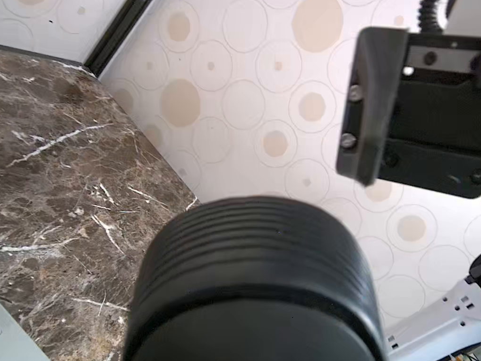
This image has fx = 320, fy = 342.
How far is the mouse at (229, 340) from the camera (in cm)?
6.2
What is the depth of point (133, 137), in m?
0.69
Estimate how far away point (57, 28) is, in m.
0.64
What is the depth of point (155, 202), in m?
0.60
